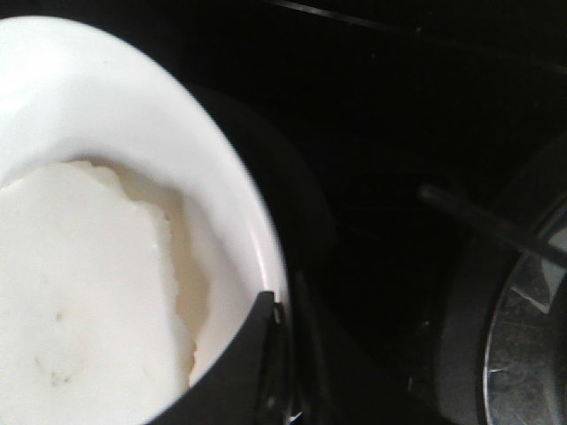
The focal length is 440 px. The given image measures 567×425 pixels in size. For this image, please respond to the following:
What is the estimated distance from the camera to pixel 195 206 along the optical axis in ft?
0.43

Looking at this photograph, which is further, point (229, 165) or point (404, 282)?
point (404, 282)

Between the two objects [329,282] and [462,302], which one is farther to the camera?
[329,282]

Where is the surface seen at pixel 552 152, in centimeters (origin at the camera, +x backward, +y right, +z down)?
(-12.0, 7.4, -1.3)

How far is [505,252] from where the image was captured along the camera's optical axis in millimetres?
124

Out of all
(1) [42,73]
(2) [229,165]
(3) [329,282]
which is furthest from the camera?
(3) [329,282]

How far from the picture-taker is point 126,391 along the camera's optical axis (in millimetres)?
129

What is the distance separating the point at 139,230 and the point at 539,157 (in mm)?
115

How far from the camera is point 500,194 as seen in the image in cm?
12.3

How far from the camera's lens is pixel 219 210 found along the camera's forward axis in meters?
0.12

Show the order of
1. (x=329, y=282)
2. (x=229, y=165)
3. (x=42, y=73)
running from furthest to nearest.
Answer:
(x=329, y=282) > (x=42, y=73) > (x=229, y=165)

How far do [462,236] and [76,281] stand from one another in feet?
0.39

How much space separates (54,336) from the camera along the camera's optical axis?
13.8cm

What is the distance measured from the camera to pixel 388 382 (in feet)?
0.22

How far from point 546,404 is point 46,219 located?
0.523 ft

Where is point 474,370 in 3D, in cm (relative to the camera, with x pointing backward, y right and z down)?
(-12.8, 5.7, 4.9)

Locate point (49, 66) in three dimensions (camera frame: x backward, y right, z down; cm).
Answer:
(-13.6, -7.1, -4.2)

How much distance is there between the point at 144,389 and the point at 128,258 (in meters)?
0.04

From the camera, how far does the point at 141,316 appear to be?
12.8 cm

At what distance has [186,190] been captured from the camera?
131mm

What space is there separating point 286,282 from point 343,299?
0.174 ft

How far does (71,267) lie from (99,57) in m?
0.06
